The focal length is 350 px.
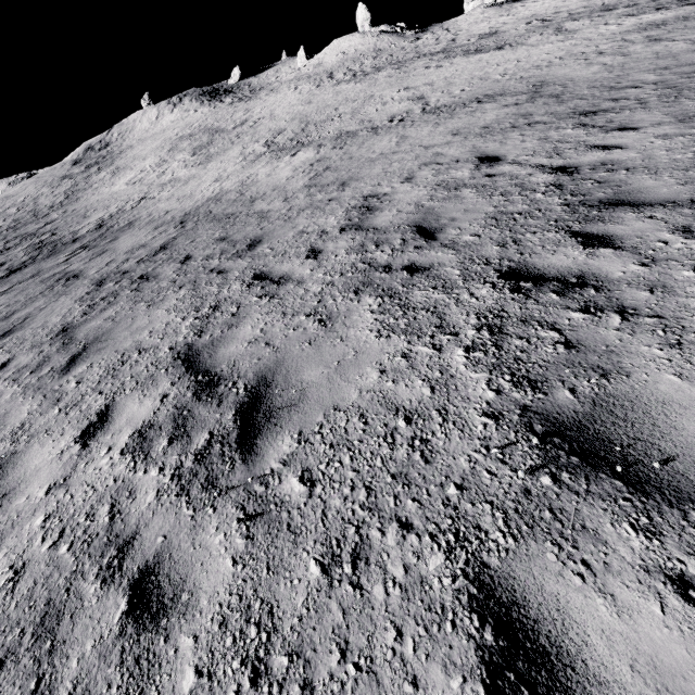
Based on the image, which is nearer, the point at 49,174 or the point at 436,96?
the point at 436,96

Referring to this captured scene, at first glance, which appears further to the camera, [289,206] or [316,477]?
[289,206]

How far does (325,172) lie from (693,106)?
9.81 m

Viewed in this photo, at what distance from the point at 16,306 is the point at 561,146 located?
14.1 m

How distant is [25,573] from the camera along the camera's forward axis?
243cm

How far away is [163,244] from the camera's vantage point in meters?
10.7

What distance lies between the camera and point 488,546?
5.78 feet

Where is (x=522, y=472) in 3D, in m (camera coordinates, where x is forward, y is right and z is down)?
(1.97, 0.99, 0.71)

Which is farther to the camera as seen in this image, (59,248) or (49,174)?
(49,174)

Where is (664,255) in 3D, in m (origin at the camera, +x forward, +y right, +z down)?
(3.32, 3.03, -0.88)

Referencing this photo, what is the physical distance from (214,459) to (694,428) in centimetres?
316

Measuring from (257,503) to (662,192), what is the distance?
5.88 meters

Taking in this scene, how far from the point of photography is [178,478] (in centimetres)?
274

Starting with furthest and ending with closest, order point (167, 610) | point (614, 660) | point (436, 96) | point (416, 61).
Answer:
1. point (416, 61)
2. point (436, 96)
3. point (167, 610)
4. point (614, 660)

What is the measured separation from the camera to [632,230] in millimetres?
3859

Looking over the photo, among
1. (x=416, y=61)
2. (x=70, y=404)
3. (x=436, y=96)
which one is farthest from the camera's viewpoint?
(x=416, y=61)

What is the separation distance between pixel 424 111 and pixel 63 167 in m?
63.5

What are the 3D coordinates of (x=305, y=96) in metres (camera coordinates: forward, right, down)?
(34.69, -4.17, -25.09)

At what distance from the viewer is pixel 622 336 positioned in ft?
8.68

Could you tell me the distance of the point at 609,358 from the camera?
250 cm

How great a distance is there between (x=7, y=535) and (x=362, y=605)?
3.01m

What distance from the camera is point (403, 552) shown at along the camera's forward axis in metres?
1.85

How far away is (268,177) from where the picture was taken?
51.4 feet
